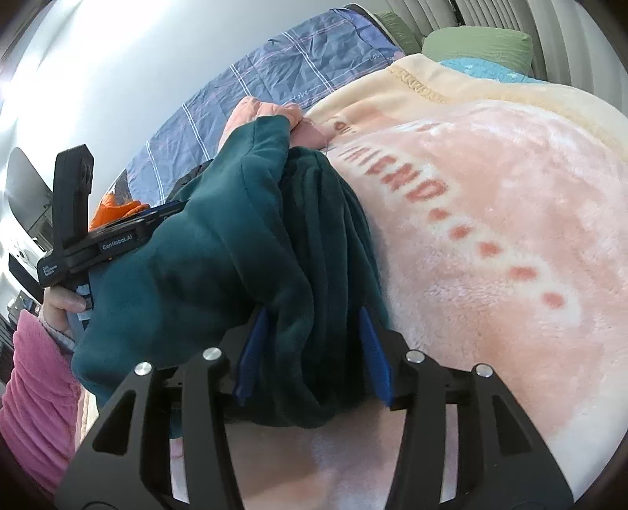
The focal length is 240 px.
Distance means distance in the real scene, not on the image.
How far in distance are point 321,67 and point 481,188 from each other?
97.8 centimetres

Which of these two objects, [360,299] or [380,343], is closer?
[380,343]

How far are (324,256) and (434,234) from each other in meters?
0.072

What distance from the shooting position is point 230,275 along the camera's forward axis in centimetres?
11.2

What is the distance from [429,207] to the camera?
149 mm

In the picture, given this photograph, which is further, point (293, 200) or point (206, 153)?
point (206, 153)

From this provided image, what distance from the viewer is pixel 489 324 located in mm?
88

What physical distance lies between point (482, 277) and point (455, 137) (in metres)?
0.142

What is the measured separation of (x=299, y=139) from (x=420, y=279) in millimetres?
376

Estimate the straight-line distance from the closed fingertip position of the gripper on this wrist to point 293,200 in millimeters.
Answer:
67

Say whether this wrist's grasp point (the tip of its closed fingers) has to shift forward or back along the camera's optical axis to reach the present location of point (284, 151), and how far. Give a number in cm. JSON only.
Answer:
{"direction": "forward", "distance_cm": 3.0}

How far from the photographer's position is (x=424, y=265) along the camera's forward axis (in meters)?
0.131

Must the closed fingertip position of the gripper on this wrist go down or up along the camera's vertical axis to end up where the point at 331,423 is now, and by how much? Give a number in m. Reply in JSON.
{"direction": "down", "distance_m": 0.063}

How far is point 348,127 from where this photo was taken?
0.485 metres

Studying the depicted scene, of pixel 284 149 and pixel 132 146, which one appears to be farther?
pixel 132 146

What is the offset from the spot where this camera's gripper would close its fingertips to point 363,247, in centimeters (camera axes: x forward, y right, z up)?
(2.3, 3.0, 3.8)

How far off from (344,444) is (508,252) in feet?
0.447

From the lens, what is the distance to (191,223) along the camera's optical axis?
0.406 feet

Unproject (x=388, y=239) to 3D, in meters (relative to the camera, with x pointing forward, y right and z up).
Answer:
(0.160, 0.051, 0.007)

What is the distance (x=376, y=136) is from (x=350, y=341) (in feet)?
0.833

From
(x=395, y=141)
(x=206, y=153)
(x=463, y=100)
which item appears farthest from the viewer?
(x=206, y=153)

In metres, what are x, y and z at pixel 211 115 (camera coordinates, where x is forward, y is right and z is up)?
(0.914, -0.473, 0.620)

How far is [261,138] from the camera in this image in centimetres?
17.3

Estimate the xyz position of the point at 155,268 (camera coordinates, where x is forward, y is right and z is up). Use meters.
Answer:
(0.112, -0.088, -0.010)

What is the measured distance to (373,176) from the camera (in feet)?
0.695

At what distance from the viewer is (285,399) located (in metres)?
0.095

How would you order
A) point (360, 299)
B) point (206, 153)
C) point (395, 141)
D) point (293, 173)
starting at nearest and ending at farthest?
1. point (360, 299)
2. point (293, 173)
3. point (395, 141)
4. point (206, 153)
